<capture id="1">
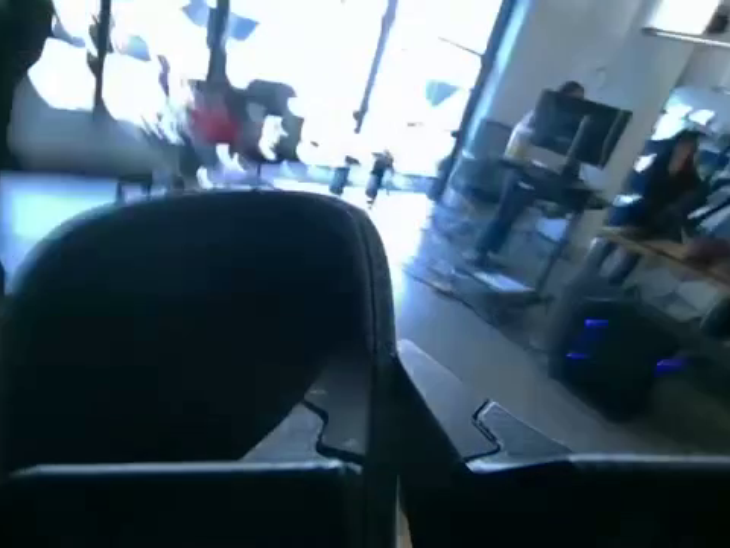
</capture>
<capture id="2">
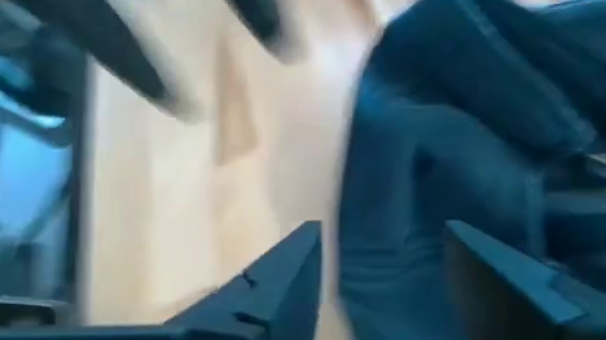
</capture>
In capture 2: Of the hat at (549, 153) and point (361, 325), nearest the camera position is the hat at (549, 153).
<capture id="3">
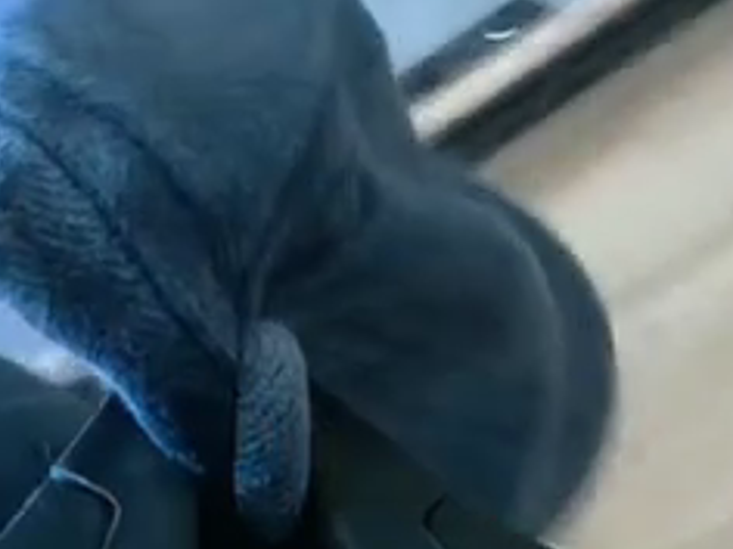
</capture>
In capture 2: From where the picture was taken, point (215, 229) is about 0.25 metres away.
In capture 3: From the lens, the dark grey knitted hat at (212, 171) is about 0.10 metres away.
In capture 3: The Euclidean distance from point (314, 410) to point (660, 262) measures 0.41 metres.
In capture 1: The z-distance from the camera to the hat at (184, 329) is 0.15 metres.
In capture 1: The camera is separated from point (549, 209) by 3.86 metres.
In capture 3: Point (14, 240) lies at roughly 0.09 metres from the camera.
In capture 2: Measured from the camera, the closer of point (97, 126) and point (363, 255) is point (363, 255).
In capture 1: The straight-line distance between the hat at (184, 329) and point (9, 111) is 0.40 metres.
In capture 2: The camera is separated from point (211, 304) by 0.07 metres.
